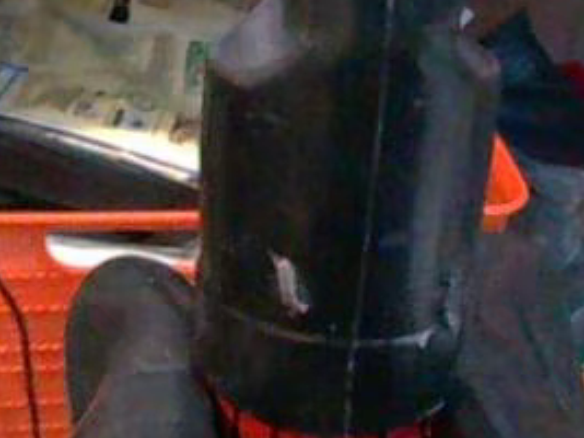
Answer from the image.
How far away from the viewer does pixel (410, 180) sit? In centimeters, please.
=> 6.5cm
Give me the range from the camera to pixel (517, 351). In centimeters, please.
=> 8.1cm
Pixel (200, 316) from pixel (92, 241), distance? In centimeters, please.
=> 29.3cm
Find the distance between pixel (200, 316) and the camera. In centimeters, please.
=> 7.7cm
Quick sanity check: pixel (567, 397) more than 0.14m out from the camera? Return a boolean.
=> false
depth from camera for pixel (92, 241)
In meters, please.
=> 0.360m
